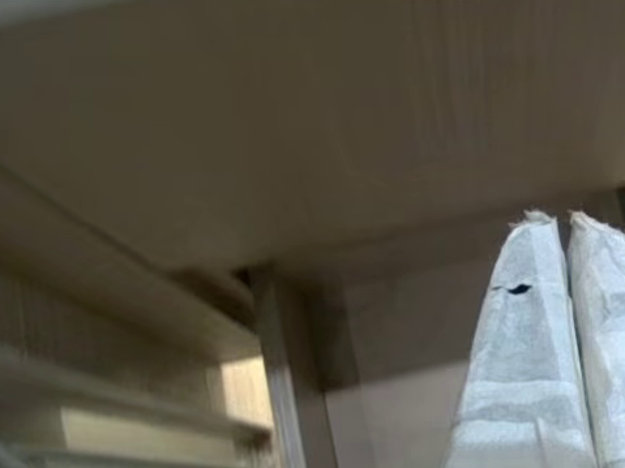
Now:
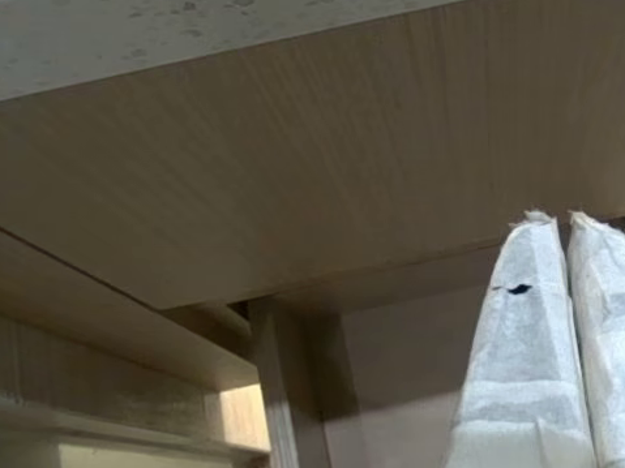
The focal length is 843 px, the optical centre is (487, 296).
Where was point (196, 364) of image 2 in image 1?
[197, 334]
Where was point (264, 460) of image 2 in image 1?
[265, 437]
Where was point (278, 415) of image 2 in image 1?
[280, 383]
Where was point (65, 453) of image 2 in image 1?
[72, 417]
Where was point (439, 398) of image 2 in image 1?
[441, 369]
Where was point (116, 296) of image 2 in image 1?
[120, 253]
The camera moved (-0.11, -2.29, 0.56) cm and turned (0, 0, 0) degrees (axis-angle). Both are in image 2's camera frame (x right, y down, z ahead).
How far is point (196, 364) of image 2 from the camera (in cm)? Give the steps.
Match in image 1: (197, 334)
Lens distortion: small
With the camera's turn undone = (197, 334) rotated by (0, 0, 0) degrees = (197, 334)
Shift in y = 334 - 364 = -30 px
Pixels from centre = 334 - 296 = 38 px
Depth = (focal length * move down - pixels from centre * move ahead) / shift = (843 * (-2.29) - 38 * 0.56) / (-30) = (-1930.47 - 21.28) / (-30) = -1951.75 / (-30) = 65.1 cm
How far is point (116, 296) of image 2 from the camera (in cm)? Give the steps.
Match in image 1: (120, 253)
Lens distortion: small
With the camera's turn undone = (120, 253) rotated by (0, 0, 0) degrees = (120, 253)
Shift in y = 253 - 296 = -43 px
Pixels from centre = 253 - 296 = -43 px
Depth = (focal length * move down - pixels from centre * move ahead) / shift = (843 * (-2.29) - (-43) * 0.56) / (-43) = (-1930.47 - (-24.08)) / (-43) = -1906.39 / (-43) = 44.3 cm
